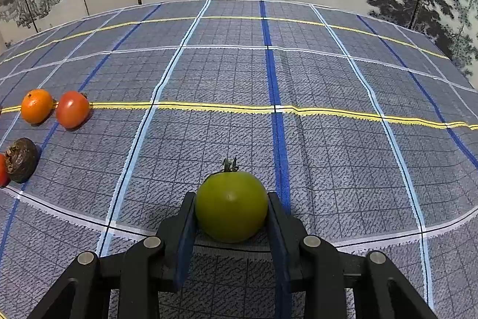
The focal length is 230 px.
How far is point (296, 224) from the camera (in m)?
0.089
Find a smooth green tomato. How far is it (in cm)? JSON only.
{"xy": [231, 210], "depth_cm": 9.5}
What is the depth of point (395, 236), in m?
0.102
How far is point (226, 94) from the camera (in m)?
0.189
